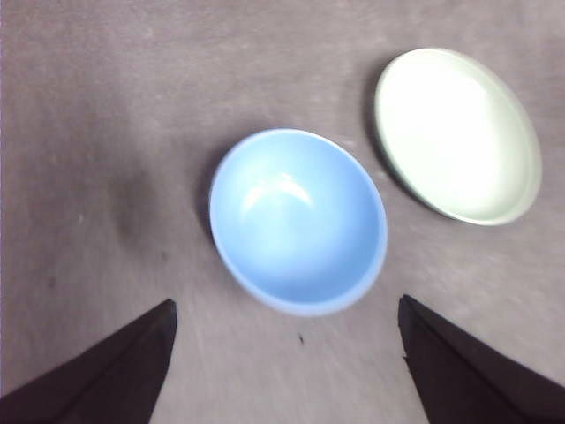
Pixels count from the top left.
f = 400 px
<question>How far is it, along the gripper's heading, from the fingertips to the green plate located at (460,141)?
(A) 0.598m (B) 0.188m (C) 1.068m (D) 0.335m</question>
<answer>(D) 0.335m</answer>
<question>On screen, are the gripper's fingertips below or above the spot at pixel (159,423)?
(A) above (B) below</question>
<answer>(A) above</answer>
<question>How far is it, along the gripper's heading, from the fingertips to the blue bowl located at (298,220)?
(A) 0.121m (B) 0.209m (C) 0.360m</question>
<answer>(B) 0.209m</answer>
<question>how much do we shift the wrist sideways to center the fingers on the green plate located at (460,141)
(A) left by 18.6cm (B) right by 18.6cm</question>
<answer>(B) right by 18.6cm</answer>
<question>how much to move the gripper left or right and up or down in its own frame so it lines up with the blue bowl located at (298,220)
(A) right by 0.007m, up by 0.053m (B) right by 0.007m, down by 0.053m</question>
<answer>(B) right by 0.007m, down by 0.053m</answer>
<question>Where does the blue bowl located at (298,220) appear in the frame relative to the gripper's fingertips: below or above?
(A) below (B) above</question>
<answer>(B) above</answer>
